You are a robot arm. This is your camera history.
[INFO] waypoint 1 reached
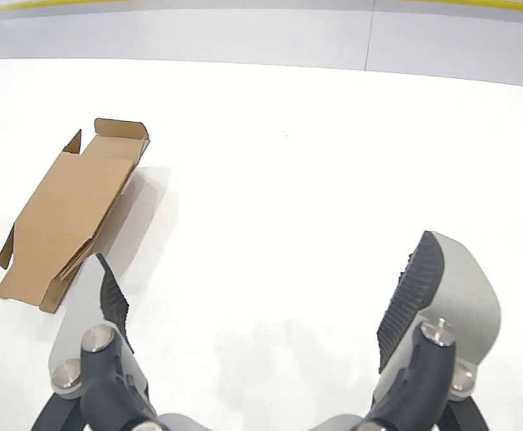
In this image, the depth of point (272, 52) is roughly 1.458m.
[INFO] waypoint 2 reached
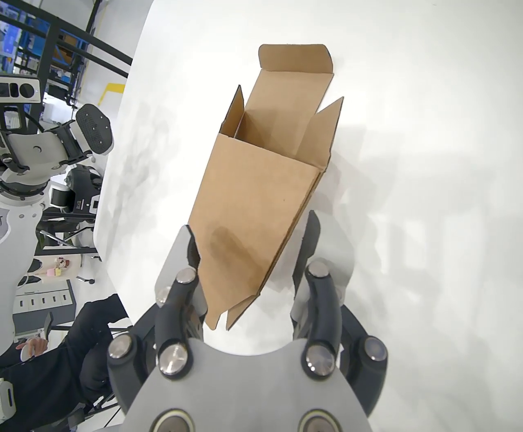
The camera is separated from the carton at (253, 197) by 0.130m.
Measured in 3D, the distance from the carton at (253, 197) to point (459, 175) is 0.131m.
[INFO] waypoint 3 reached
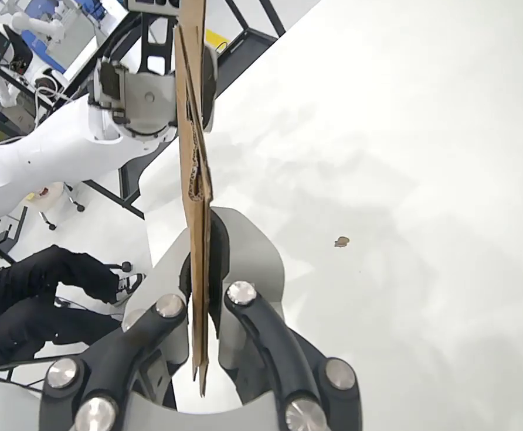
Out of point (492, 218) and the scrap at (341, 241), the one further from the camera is the scrap at (341, 241).
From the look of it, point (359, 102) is 0.366m from the camera.
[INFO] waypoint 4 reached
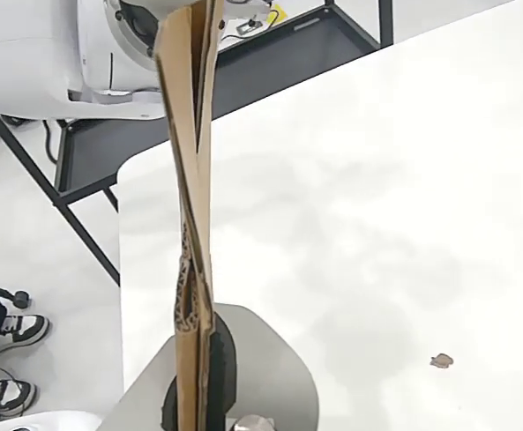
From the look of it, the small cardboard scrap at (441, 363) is 0.295m from the camera.
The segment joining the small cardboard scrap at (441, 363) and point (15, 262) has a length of 1.357m.
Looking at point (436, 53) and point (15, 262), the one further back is point (15, 262).
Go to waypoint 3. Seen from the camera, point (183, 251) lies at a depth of 0.103m.
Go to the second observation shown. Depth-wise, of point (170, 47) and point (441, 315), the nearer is point (441, 315).
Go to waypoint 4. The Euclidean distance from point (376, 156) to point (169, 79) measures 0.397m.
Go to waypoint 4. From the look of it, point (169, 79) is 0.084m from the camera.
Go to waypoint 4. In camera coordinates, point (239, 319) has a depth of 0.108m.
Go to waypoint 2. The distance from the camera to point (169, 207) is 0.296m.
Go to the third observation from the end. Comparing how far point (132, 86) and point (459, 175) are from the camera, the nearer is point (459, 175).
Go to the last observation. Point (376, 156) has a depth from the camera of 0.458m.
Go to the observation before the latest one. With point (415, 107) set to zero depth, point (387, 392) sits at -0.099m.
